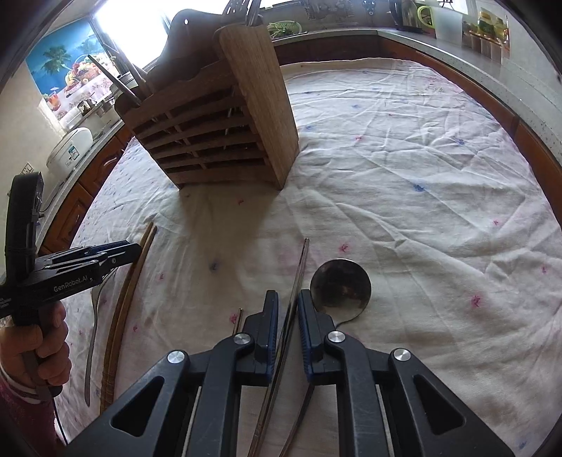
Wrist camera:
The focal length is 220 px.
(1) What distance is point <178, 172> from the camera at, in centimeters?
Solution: 20.5 centimeters
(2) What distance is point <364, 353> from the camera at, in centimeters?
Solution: 6.6 centimeters
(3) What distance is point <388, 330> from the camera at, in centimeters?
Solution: 10.2 centimeters
